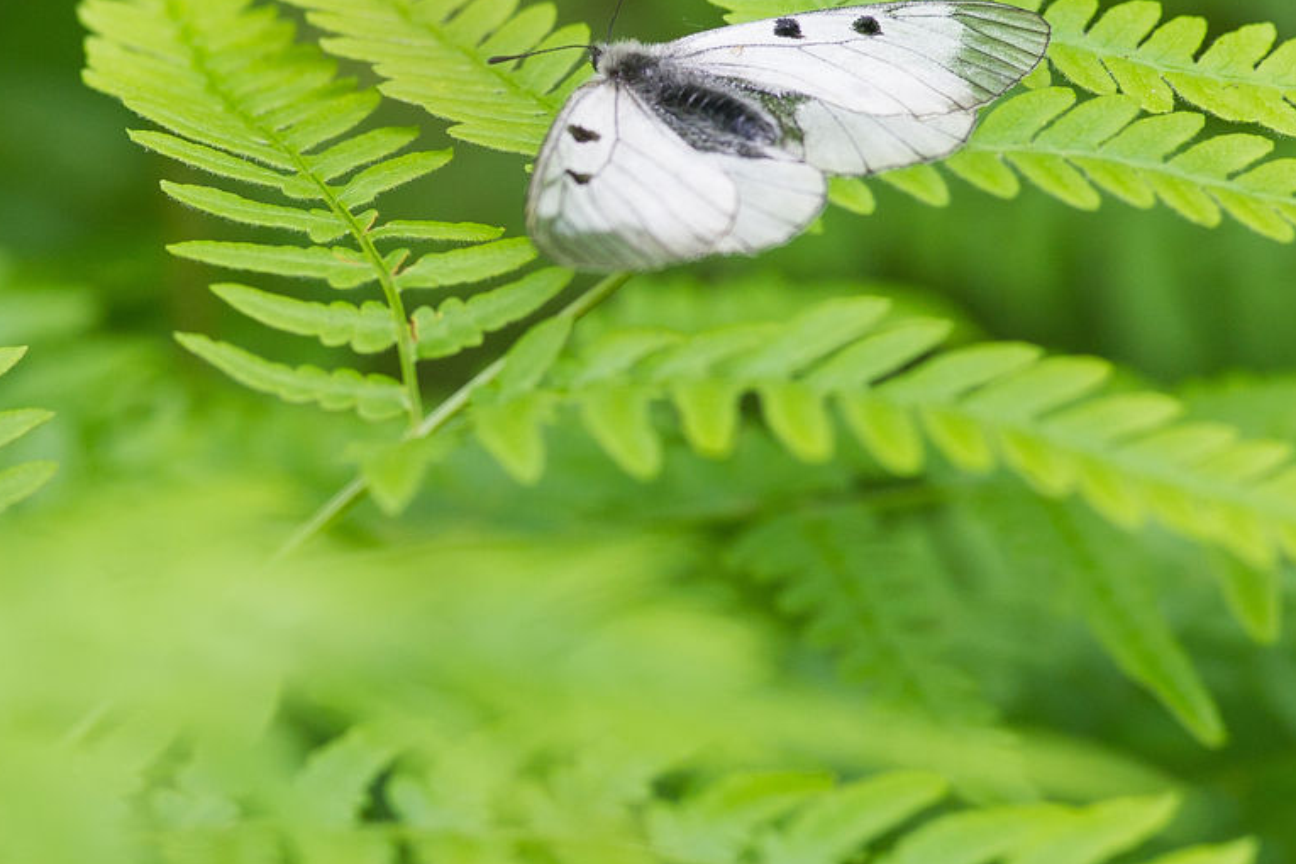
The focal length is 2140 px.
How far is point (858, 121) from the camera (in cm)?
23.1
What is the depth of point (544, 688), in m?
0.183
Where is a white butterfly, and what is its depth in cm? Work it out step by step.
Location: (763, 126)
Edge pixels: (531, 205), (1047, 26)
Size in pixels = √((1047 - 531)² + (205 - 26)²) = 546 px
Physical size ≈ 5.8 cm
Distance = focal length × physical size / size in pixels = 2140 × 5.8 / 546 = 22.7 cm
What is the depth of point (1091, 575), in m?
0.258
